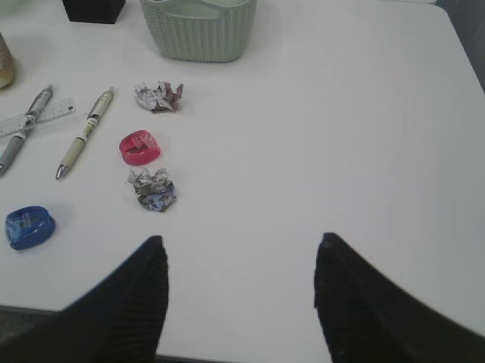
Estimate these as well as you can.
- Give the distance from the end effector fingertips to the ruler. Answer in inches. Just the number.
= 16.5
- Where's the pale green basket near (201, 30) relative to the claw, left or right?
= left
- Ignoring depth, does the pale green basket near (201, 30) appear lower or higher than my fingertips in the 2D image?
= higher
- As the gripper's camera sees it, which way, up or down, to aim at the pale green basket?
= up
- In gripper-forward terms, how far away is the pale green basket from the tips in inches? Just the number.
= 16.1
